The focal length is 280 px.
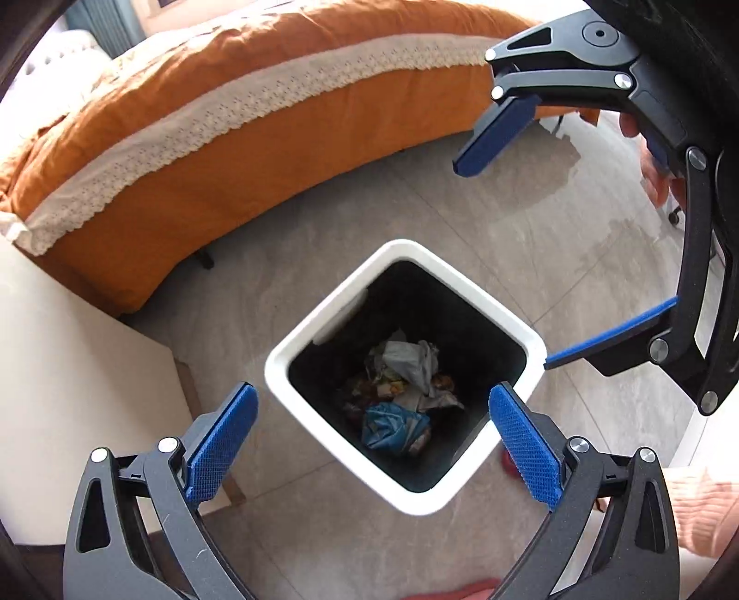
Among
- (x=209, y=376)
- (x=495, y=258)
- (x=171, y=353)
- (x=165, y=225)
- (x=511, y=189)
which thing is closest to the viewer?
(x=165, y=225)

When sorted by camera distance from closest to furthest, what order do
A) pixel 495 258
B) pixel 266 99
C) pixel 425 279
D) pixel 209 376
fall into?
pixel 425 279, pixel 266 99, pixel 209 376, pixel 495 258

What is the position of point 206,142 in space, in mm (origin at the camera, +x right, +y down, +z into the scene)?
(-256, -261, 335)

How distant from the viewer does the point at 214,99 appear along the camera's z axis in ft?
0.938

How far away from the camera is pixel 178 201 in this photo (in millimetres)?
390

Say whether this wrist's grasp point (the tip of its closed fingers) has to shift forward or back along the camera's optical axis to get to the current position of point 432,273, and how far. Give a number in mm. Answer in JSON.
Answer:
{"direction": "forward", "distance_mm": 152}

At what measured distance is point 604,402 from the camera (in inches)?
18.07

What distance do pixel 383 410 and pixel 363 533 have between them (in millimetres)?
276

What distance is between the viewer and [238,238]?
0.685 m

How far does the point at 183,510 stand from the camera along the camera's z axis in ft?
0.135

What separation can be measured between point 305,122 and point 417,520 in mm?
748

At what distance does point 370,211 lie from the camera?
69.1cm

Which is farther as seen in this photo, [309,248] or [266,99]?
[309,248]

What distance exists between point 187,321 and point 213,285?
113 mm

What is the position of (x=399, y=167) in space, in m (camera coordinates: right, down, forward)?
(0.088, -0.411, 0.754)

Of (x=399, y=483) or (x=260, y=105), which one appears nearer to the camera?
(x=399, y=483)

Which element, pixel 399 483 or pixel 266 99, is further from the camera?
pixel 266 99

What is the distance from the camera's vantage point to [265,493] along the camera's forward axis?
1.455 feet

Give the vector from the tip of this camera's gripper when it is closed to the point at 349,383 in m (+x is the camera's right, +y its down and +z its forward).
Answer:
(-0.034, 0.091, 0.339)

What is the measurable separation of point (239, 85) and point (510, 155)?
85.6cm

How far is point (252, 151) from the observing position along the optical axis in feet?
1.344

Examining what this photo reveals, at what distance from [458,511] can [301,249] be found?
664mm

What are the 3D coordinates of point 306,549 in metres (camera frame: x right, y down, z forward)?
(-0.122, 0.468, 0.393)

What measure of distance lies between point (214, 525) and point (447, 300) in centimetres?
63.7

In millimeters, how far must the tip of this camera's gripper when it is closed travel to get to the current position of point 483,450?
156

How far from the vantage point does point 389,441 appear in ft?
1.165

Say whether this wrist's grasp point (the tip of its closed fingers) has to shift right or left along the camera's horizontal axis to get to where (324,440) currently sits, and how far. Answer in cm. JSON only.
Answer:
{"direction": "left", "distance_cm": 3.8}
